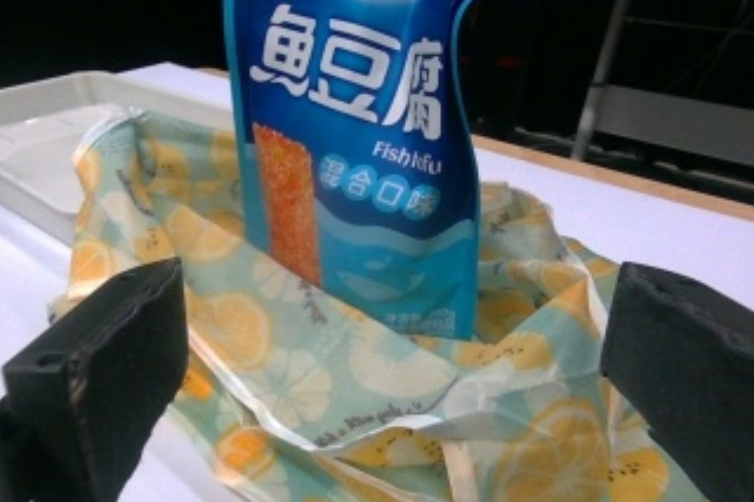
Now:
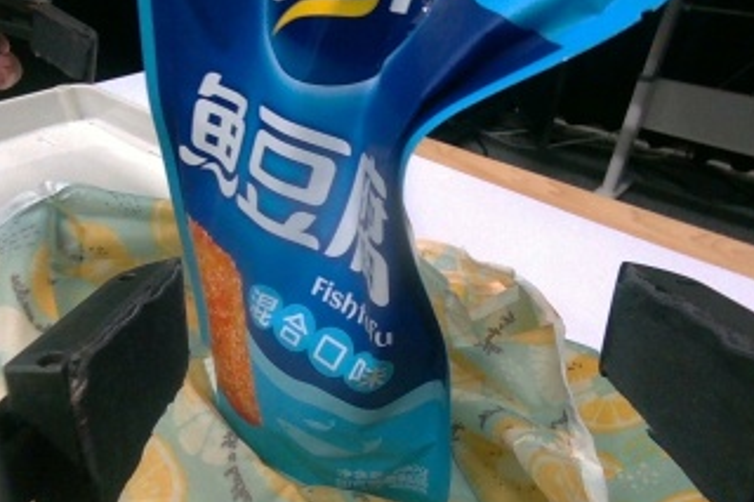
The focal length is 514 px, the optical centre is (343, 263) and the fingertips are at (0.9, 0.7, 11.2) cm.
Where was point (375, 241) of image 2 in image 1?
[429, 91]
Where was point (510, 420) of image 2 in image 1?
[519, 260]
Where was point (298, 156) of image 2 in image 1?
[362, 51]
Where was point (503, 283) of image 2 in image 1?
[496, 195]
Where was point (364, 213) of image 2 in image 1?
[416, 82]
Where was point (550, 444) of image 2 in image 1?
[552, 261]
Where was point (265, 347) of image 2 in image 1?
[332, 206]
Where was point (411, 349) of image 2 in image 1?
[452, 183]
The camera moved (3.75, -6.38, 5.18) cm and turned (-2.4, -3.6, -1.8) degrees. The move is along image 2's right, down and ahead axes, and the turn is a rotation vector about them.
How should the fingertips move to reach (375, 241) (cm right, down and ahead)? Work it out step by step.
In image 1: (429, 91)
Lens distortion: small
Without the rotation = (429, 91) rotated by (2.4, 3.6, 1.8) degrees = (470, 68)
Shift in y = 68 - 241 = -173 px
Pixels from centre = 68 - 263 = -195 px
Depth = (focal length × move down - pixels from centre × move ahead) / shift = (514 × (-6.38) - (-195) × 5.18) / (-173) = (-3279.32 - (-1010.1)) / (-173) = -2269.22 / (-173) = 13.1 cm
Right of the camera = (x - centre x) × depth / focal length = (375 - 343) × 13.1 / 514 = 0.8 cm
Down from the camera = (y - centre y) × depth / focal length = (241 - 263) × 13.1 / 514 = -0.6 cm
Offset = (right, down, depth) - fingertips = (0.8, -0.6, 13.1) - (0.9, 0.7, 11.2) = (-0.1, -1.3, 1.9) cm
Is that point where the fingertips would close? no
